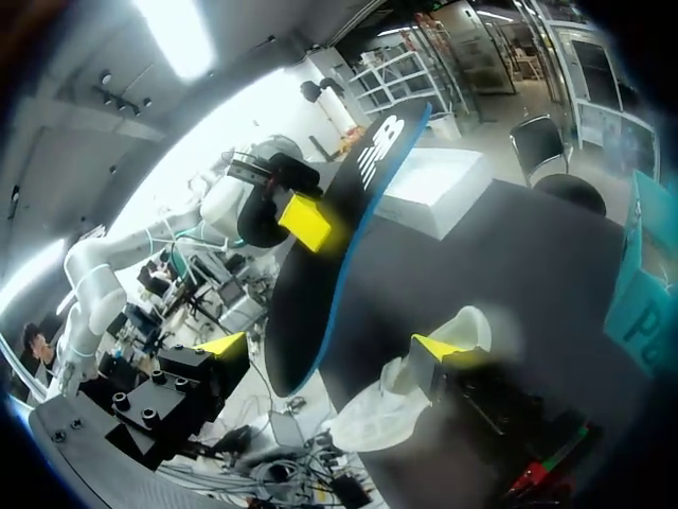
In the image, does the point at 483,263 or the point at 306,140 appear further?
the point at 306,140

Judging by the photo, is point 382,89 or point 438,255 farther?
point 382,89

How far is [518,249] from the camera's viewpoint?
1.119 feet

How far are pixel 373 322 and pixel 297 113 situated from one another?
4882mm

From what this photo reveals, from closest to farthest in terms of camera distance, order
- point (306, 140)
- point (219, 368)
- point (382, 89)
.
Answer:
point (219, 368) < point (382, 89) < point (306, 140)

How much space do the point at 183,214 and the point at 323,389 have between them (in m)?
1.20

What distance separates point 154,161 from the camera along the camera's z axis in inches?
131.96

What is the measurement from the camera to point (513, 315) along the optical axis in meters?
0.28

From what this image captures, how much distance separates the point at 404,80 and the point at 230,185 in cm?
392.0

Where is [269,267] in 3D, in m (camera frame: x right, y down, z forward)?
(-0.729, 0.124, 2.558)

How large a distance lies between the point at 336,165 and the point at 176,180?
4156mm

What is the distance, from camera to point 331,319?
0.423 feet

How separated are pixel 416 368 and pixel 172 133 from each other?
17.514ft

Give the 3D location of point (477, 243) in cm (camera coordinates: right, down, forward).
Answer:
(32.4, -3.1, 42.3)

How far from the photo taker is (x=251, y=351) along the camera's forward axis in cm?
180.0

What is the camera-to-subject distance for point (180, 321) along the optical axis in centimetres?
224.3

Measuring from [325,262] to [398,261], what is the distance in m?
0.42

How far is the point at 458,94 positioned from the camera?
224.9 centimetres

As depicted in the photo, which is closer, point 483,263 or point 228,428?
point 483,263

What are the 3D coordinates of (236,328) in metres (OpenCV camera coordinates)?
(-0.934, 0.697, 1.987)

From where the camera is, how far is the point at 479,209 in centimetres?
47.7

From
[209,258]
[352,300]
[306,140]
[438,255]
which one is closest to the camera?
[438,255]

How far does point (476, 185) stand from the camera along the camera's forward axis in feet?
1.58
